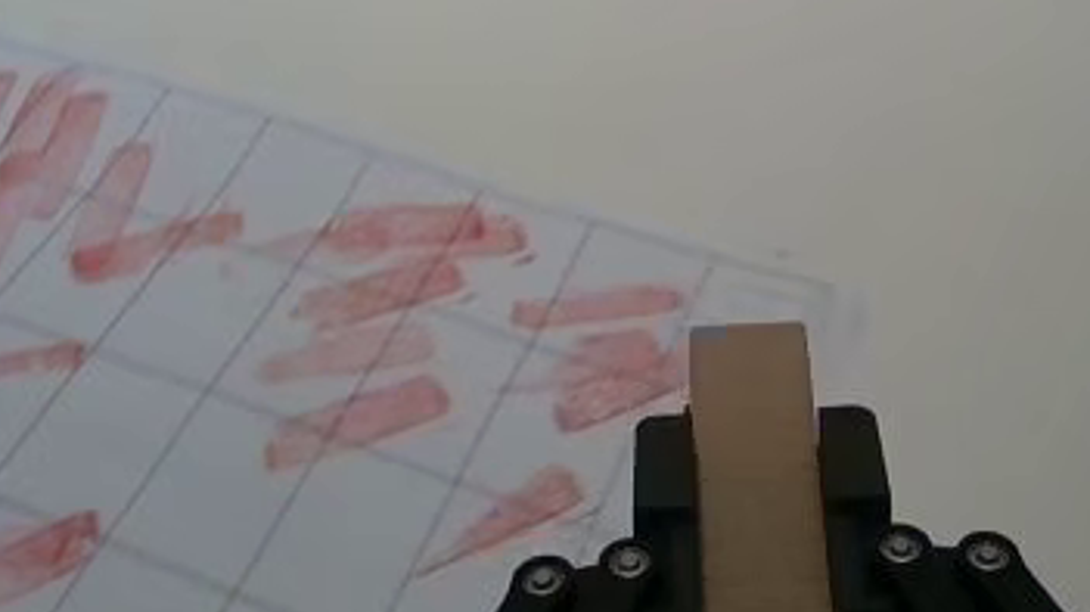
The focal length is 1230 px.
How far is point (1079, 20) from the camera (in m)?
0.366
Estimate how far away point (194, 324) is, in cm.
30.9
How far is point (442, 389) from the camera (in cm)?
29.8
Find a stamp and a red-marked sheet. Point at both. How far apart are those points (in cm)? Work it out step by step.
Stamp: pixel (753, 501), depth ~ 15.8 cm
Red-marked sheet: pixel (200, 324), depth ~ 30.9 cm
Offset in the image plane ~ 13.7 cm
Depth offset = 30.9 - 15.8 = 15.1 cm
Straight-line distance = sqrt(offset in the image plane**2 + depth offset**2) = sqrt(13.7**2 + 15.1**2) = 20.4 cm
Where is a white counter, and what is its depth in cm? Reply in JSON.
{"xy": [1038, 69], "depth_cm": 35.4}
